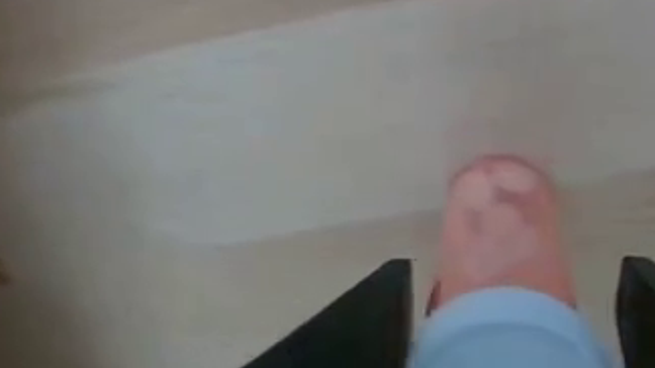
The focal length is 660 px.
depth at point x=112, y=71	0.143 m
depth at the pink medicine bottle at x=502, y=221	0.103 m
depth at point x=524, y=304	0.074 m
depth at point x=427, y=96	0.129 m
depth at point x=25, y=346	0.185 m
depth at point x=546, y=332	0.073 m
